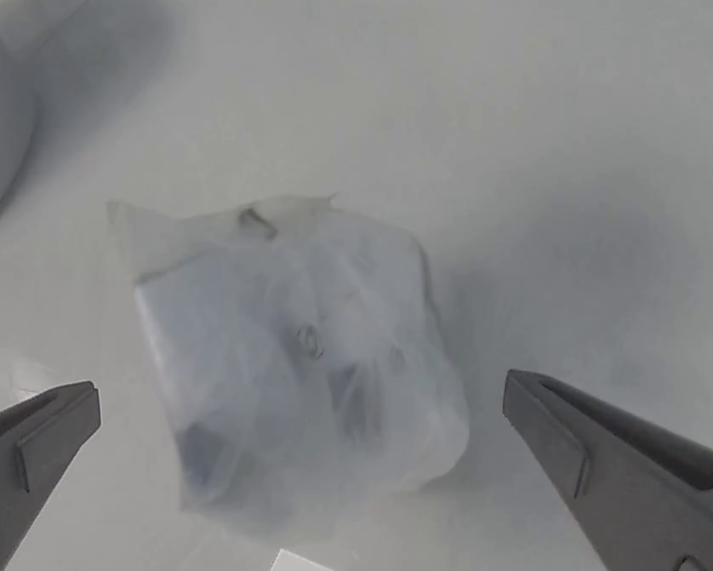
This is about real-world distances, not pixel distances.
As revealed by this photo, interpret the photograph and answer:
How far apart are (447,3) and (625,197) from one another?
16.3 cm

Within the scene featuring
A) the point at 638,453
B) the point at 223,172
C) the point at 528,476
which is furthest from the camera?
the point at 223,172

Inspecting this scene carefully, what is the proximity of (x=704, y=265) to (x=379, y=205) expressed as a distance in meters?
0.155

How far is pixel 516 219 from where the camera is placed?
0.193 meters

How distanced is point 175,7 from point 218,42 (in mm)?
67

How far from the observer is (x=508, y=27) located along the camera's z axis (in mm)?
233

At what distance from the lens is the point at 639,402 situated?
0.540 ft

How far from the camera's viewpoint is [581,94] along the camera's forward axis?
0.699 feet

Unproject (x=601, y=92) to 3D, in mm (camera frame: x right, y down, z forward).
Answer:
(138, -98, 213)

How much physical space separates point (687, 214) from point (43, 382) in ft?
1.024

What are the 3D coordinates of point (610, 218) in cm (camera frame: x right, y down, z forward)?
(11.8, -2.6, 19.0)

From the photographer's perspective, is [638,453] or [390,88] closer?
[638,453]

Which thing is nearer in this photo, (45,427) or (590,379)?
(45,427)

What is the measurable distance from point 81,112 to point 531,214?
10.60 inches

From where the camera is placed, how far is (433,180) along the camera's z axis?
0.202 m

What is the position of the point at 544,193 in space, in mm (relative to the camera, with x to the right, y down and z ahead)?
(88, -39, 196)

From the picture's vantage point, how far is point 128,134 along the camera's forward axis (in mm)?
224

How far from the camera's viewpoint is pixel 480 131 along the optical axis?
0.210 metres

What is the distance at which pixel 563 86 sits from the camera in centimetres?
21.6

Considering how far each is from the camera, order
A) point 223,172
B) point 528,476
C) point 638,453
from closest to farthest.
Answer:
point 638,453
point 528,476
point 223,172

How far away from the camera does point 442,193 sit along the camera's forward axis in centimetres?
19.9

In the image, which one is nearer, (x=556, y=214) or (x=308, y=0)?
(x=556, y=214)

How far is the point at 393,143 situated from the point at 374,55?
0.215 feet
